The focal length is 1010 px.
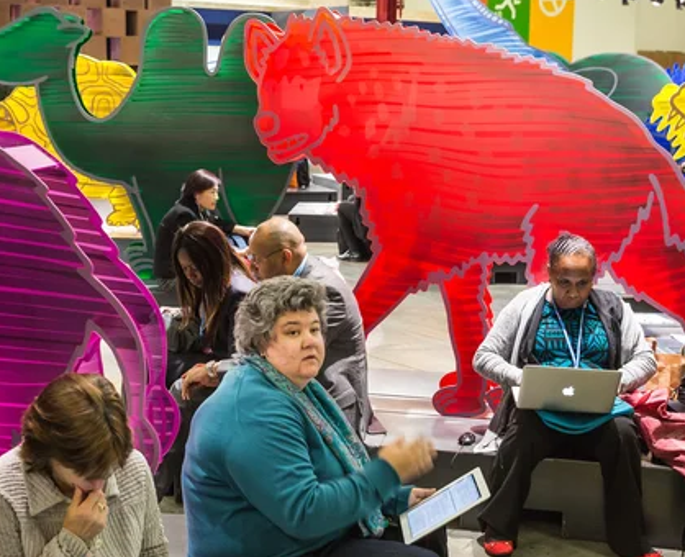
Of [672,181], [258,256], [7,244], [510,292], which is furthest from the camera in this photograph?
[510,292]

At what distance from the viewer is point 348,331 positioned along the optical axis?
157 inches

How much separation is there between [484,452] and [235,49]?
3.24 m

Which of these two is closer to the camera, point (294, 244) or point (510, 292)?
point (294, 244)

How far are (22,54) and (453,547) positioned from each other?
14.4ft

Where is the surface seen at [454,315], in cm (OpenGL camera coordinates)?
(57, -19, -513)

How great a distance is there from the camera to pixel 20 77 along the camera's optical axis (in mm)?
6638

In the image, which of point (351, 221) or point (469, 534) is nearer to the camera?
point (469, 534)

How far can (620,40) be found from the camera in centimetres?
1915

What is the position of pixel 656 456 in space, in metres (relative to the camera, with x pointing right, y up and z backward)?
(1.29, -0.73, -4.09)

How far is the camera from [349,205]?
34.0 ft

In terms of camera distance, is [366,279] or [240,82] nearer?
[366,279]

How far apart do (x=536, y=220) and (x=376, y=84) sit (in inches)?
41.2

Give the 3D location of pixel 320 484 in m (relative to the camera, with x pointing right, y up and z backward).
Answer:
(-0.05, -0.48, -2.37)

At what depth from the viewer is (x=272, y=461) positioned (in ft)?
7.60

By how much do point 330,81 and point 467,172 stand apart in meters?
0.85

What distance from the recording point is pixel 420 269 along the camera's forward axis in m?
5.05

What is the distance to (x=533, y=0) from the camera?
698 inches

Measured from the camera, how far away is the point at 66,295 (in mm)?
2874

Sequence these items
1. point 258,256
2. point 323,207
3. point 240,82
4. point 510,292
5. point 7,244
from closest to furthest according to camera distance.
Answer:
point 7,244 < point 258,256 < point 240,82 < point 510,292 < point 323,207

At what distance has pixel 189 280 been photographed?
162 inches

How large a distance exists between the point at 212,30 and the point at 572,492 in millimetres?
12184

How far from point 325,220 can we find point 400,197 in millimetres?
6734
